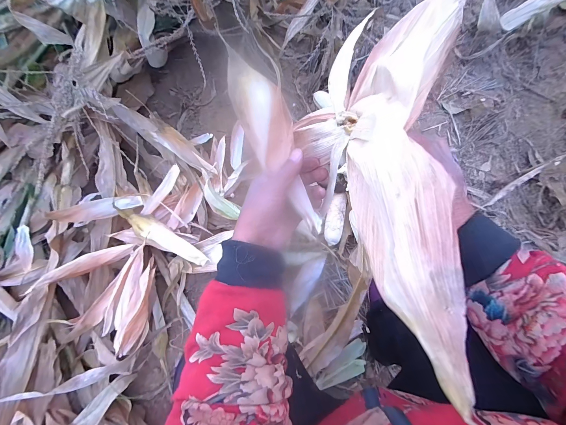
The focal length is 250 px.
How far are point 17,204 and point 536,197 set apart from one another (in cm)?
155.1

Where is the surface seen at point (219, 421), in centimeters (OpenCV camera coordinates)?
(-5.5, 17.9, 21.4)

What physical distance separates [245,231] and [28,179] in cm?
82.2

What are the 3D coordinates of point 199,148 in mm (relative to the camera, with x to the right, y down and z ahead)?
(-271, -207, 800)

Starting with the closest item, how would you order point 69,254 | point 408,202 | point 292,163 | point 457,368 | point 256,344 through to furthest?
point 457,368 < point 408,202 < point 256,344 < point 292,163 < point 69,254

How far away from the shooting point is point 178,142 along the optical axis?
639mm

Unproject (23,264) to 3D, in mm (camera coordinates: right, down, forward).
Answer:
(-682, 136, 653)

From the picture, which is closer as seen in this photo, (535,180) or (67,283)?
(67,283)

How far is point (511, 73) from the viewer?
3.157ft

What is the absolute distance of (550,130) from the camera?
83.9 cm

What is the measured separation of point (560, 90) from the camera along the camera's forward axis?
0.863 metres

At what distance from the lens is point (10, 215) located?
2.269 ft

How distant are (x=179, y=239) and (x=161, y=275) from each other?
0.472 ft

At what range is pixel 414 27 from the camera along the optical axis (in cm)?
25.4

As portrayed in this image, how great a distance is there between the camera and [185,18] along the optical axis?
2.194 feet

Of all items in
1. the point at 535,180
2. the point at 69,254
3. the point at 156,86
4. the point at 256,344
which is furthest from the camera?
the point at 156,86

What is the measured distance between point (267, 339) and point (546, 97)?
124.6 cm

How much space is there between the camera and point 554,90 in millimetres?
868

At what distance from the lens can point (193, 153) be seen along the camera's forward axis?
0.671 metres

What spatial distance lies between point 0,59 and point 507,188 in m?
1.389

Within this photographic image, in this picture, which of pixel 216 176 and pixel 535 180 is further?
pixel 535 180

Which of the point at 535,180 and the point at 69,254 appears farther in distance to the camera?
the point at 535,180

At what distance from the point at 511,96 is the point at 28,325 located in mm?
1578
